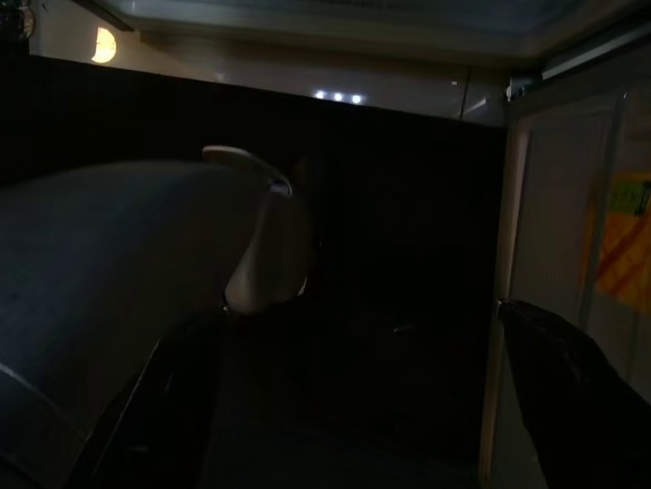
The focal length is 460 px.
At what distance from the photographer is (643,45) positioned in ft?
0.810

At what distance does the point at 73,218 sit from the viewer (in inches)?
4.49

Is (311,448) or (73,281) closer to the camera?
(73,281)

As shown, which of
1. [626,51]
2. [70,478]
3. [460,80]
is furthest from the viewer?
[460,80]

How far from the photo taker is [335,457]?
577mm

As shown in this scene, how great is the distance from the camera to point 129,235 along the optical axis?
12.1 cm

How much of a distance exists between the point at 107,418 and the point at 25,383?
27 mm

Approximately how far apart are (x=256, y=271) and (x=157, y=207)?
105 mm

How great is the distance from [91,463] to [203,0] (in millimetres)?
436

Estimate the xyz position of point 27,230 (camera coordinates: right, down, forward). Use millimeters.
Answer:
(-70, -3, 106)

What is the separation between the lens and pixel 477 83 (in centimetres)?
49.3

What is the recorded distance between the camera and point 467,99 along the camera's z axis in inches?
19.65

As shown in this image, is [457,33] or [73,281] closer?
[73,281]

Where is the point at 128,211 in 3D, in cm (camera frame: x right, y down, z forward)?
(-5.5, -0.9, 12.6)

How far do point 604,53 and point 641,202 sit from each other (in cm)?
14.3

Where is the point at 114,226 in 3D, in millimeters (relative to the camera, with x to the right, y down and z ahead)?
(-56, -5, 119)

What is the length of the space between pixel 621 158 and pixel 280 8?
0.303m

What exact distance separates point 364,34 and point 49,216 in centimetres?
37.4

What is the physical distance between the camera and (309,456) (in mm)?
580

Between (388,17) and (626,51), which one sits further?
(388,17)

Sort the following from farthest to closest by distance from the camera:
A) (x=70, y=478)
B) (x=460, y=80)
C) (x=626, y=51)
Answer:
1. (x=460, y=80)
2. (x=626, y=51)
3. (x=70, y=478)

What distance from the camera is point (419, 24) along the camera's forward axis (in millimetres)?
400

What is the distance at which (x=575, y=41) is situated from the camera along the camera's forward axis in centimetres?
35.0
